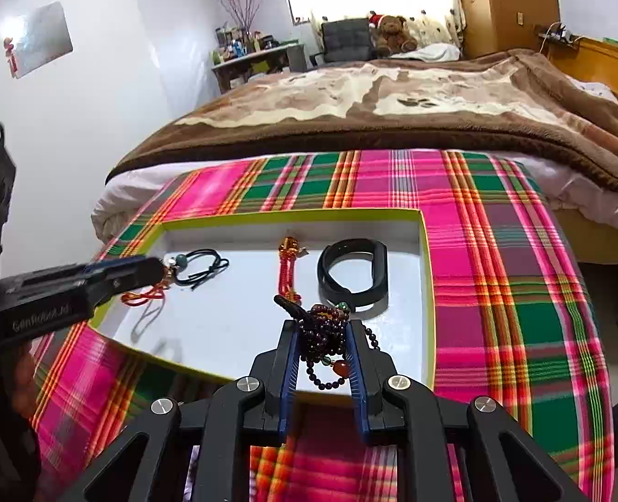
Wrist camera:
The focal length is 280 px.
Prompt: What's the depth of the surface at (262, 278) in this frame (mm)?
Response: 240 millimeters

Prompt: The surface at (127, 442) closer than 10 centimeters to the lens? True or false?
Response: True

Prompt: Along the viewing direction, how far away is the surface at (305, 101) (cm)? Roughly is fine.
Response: 88 centimeters

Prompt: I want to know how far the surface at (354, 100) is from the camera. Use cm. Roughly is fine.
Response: 83 centimeters

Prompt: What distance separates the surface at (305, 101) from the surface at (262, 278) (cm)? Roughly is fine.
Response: 83 centimeters

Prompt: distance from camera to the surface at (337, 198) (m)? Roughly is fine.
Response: 0.31 meters

